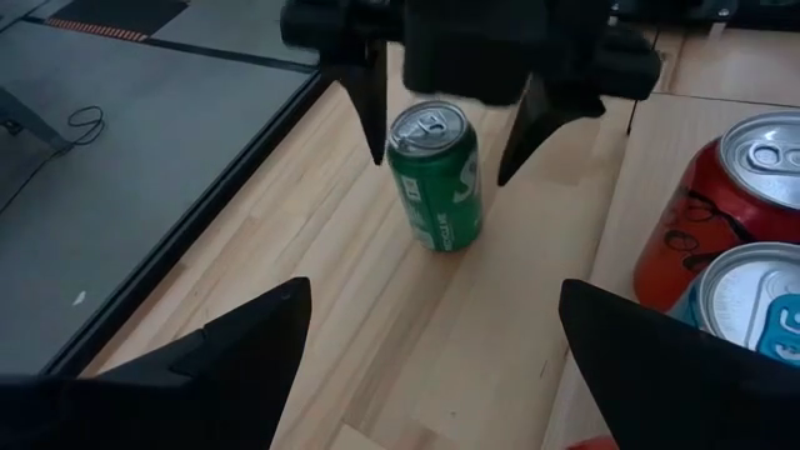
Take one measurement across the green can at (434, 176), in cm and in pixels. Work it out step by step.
Real size ≈ 6.2 cm
Endpoints: (394, 179), (479, 173)
Apparent size = sqrt((479 - 394)^2 + (179 - 173)^2) = 85 px
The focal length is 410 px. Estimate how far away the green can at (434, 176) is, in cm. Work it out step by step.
Depth = focal length * real size / apparent size = 410 * 6.2 / 85 = 29.9 cm
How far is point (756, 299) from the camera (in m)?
0.123
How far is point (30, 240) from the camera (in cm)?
179.2
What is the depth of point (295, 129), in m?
0.509
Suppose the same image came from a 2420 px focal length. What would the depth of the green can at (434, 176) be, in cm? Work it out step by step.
Depth = focal length * real size / apparent size = 2420 * 6.2 / 85 = 176.5 cm
